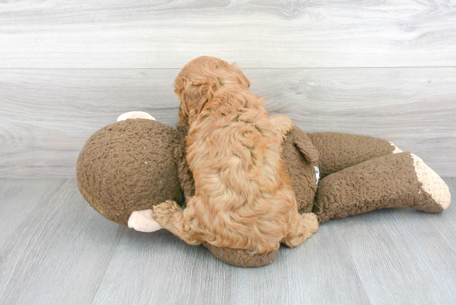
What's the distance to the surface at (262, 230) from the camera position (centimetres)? 59.3 centimetres
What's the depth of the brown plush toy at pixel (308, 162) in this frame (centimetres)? 71.6 centimetres
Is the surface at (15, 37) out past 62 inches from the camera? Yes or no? no
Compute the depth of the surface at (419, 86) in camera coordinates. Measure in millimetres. 820 millimetres
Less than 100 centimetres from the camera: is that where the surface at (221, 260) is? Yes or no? yes
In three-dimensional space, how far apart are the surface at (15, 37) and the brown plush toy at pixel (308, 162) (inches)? 22.7 inches
